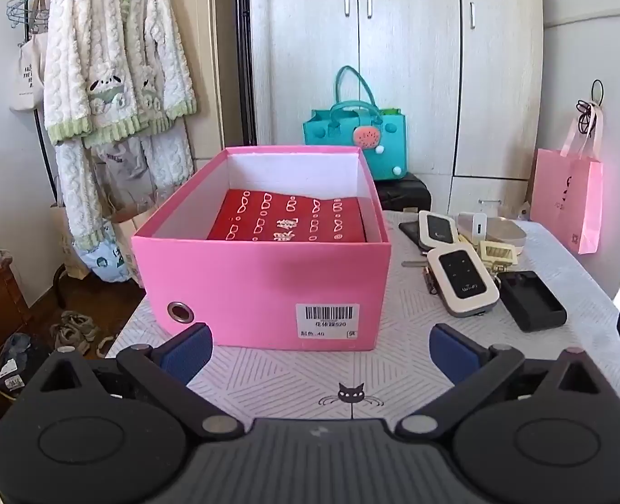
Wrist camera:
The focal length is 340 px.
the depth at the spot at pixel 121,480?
1.6 inches.
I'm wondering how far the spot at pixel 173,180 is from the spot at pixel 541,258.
50.0 inches.
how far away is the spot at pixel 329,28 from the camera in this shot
37.4 inches.
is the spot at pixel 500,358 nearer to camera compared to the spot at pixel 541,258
Yes.
